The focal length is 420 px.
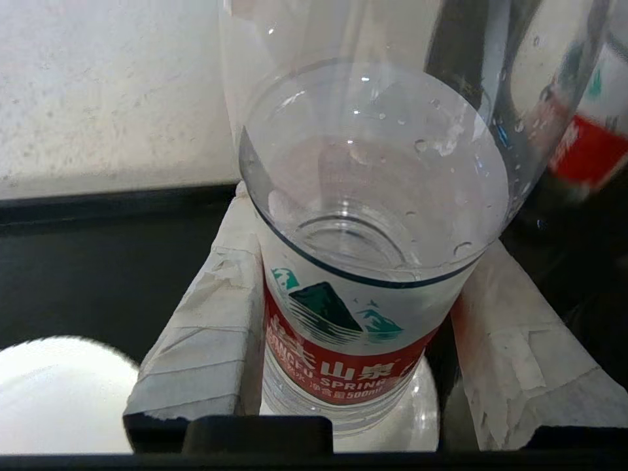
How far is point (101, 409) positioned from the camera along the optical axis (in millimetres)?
171

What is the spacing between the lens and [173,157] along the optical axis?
0.860 ft

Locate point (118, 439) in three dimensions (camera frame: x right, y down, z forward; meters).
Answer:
(-0.078, 0.081, 0.167)

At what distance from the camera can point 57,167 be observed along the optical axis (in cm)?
25.0

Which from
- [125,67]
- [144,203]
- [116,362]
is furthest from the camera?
[125,67]

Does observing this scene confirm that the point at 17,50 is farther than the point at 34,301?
Yes

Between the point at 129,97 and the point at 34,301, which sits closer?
the point at 34,301

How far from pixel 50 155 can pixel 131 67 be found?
0.10 m

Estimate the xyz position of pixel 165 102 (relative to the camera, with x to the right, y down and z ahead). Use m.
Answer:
(-0.102, -0.091, 0.290)

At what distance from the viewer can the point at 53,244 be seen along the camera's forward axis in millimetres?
214

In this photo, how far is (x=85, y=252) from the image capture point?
0.21 m

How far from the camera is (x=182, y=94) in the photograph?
0.30 meters

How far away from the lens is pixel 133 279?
209 mm

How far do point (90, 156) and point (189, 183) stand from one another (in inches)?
2.52

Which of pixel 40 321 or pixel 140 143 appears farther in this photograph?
pixel 140 143

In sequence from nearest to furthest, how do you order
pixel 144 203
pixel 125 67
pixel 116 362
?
pixel 116 362
pixel 144 203
pixel 125 67

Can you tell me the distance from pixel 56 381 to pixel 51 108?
189 mm

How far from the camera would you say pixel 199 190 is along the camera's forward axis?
23.2 centimetres

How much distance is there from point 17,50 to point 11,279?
0.663 feet

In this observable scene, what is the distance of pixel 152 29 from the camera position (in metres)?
0.34

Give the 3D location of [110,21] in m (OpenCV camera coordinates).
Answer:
(-0.165, -0.174, 0.341)

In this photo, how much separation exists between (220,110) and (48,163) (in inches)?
4.34

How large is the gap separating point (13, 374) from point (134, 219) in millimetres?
89
